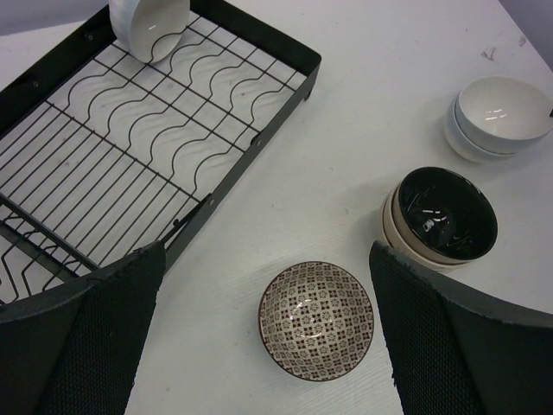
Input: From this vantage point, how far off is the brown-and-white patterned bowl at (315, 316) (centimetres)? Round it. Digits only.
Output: 38
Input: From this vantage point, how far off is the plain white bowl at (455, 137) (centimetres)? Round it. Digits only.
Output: 47
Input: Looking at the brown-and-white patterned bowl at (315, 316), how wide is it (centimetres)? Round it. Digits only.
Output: 12
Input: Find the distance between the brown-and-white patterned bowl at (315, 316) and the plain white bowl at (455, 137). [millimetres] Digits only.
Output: 311
